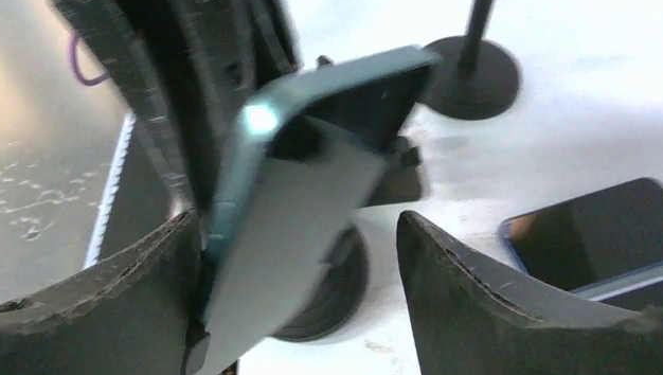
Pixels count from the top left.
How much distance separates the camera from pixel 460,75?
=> 18.6 in
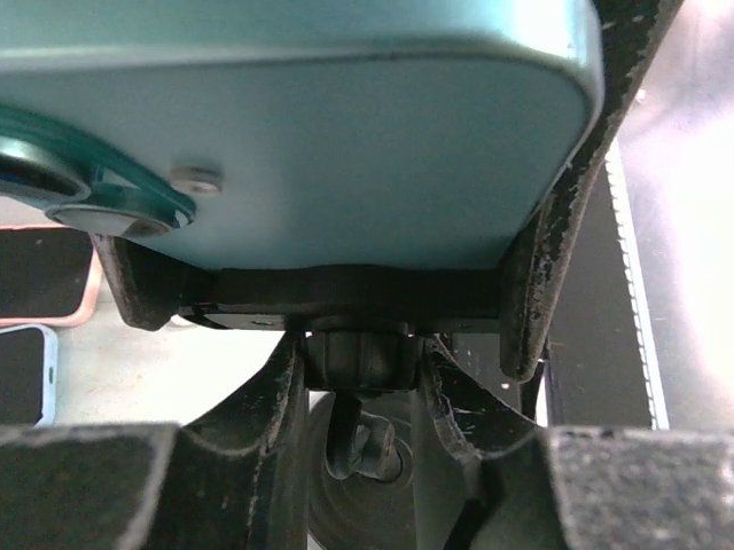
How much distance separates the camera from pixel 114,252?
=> 3.7 in
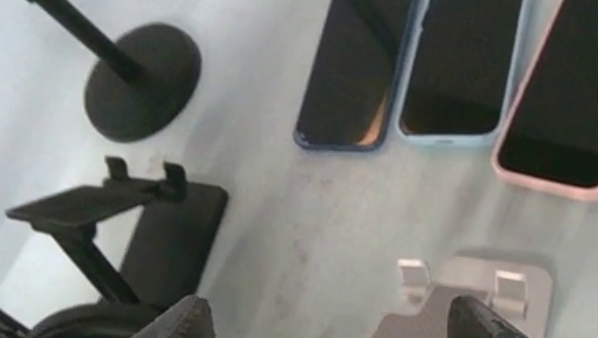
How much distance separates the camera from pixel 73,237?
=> 17.2 in
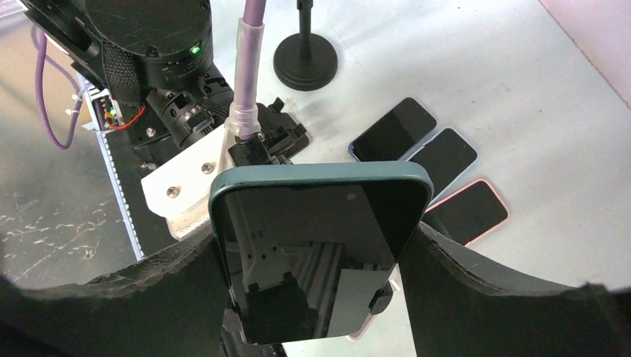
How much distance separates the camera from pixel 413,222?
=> 4.5 in
